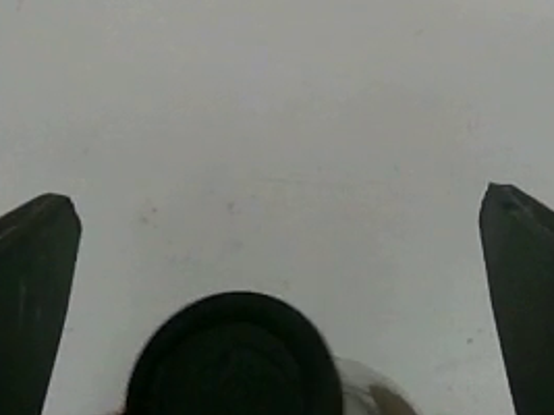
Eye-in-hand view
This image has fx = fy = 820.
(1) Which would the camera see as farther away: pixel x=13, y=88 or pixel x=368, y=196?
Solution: Pixel x=13, y=88
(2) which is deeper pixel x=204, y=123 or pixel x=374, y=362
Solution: Pixel x=204, y=123
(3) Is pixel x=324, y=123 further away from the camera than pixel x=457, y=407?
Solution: Yep
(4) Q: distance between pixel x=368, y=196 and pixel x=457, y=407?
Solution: Roughly 0.109 m
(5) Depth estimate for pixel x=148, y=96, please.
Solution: Roughly 0.463 m
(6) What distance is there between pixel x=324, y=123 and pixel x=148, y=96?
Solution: Roughly 0.104 m
